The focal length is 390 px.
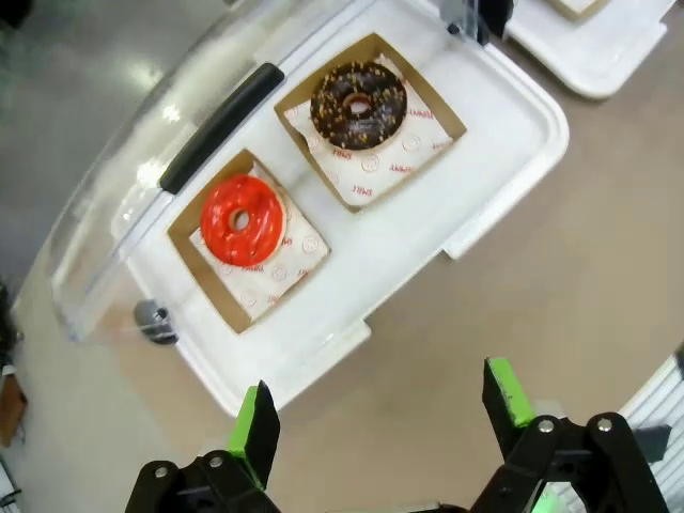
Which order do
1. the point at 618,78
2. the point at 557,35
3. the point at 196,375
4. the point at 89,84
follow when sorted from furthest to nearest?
the point at 89,84 > the point at 196,375 > the point at 557,35 > the point at 618,78

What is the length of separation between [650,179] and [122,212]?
477mm

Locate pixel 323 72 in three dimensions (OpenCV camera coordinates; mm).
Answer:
(-17, -187, 352)

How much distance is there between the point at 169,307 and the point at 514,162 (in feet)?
1.286

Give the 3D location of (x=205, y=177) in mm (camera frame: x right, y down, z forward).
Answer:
(-145, -90, 395)

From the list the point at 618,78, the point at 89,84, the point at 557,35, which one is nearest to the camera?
the point at 618,78

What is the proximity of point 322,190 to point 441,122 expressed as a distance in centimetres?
13.4

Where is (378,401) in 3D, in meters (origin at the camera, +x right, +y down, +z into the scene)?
(0.039, 0.142, 0.374)

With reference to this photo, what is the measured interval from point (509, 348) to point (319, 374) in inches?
7.32

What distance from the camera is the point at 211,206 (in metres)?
0.371

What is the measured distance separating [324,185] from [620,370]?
1.191 ft

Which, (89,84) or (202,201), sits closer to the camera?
(202,201)

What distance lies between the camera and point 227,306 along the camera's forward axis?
15.39 inches

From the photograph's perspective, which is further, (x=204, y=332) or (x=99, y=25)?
(x=99, y=25)

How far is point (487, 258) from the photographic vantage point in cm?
34.9

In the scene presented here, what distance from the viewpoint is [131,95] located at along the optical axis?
5.013 ft

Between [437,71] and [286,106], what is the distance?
155mm

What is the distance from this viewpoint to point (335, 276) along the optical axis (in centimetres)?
37.6

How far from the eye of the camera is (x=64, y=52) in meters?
1.710

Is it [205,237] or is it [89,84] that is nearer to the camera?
[205,237]

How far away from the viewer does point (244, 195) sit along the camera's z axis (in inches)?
14.37

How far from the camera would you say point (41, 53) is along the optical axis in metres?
1.799

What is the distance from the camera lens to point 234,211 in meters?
0.370
